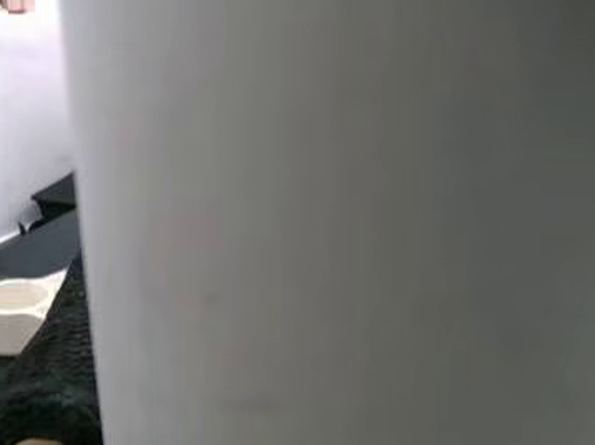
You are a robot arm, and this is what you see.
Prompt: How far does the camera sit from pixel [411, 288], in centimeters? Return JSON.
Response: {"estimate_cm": 4.8}

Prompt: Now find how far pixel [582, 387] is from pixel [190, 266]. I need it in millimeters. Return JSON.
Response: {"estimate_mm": 32}

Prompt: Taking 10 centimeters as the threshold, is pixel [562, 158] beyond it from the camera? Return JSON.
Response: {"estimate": false}

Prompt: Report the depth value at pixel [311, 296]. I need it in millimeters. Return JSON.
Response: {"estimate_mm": 49}

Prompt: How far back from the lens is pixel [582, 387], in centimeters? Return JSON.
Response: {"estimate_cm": 5.6}

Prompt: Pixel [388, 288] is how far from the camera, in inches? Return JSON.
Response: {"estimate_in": 1.9}

